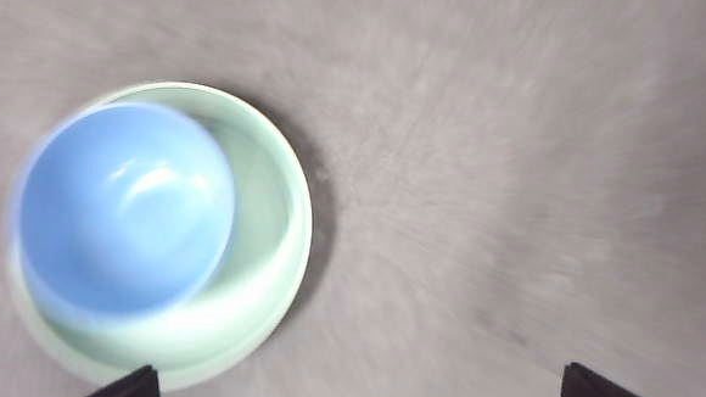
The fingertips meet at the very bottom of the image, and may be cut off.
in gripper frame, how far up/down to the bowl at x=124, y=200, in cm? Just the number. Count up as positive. -2.9
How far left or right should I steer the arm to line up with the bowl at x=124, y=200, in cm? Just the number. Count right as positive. -15.6
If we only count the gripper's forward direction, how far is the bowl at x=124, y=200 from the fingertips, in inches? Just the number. 9.8
